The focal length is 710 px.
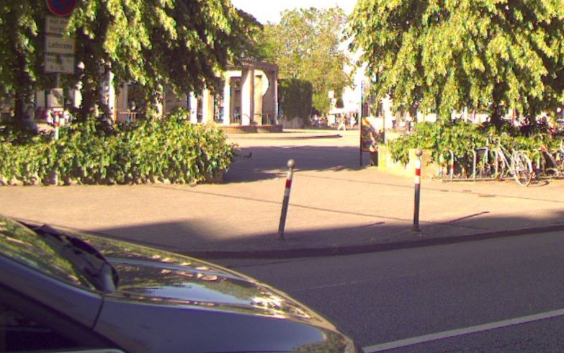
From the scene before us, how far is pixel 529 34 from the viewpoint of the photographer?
51.4 ft

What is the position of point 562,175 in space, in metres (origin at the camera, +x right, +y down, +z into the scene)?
(6.44, -0.03, 15.95)

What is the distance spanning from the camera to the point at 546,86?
52.9 feet

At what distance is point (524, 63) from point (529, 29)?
3.01 ft

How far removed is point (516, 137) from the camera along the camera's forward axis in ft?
53.7

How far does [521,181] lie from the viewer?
14.7 metres

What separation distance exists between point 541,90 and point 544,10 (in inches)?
70.7

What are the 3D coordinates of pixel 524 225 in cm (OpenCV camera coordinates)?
(348, 67, 1006)

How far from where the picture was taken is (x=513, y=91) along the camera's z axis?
51.0ft

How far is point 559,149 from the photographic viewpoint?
51.1 ft

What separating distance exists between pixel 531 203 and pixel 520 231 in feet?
6.66

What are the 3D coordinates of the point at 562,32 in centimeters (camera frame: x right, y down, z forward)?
(649, -318, 1573)

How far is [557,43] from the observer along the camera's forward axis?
15719mm

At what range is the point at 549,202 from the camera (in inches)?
460

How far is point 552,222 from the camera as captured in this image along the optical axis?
1037cm
